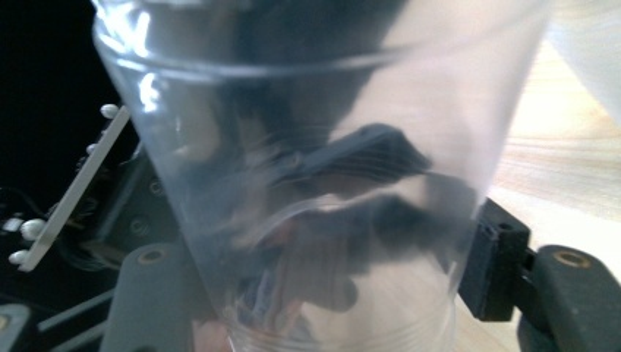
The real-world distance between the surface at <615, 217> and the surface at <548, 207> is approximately 0.030 m.
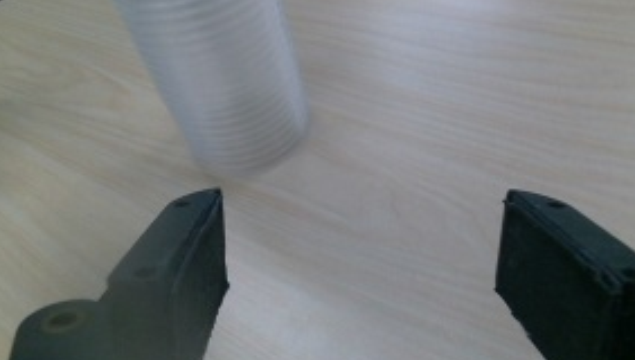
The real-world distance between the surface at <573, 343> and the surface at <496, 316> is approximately 0.108 m.
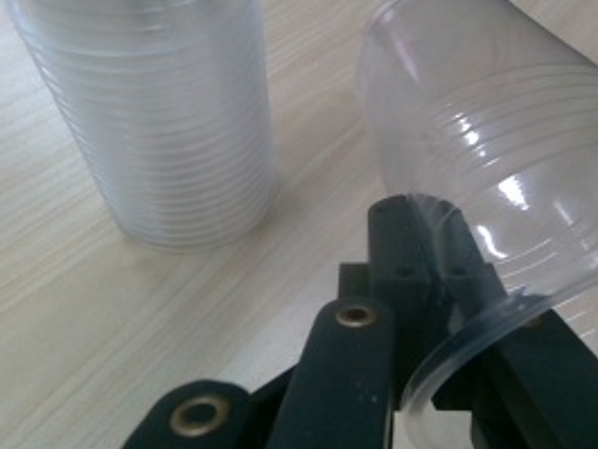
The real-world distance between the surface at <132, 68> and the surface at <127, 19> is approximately 0.014 m.
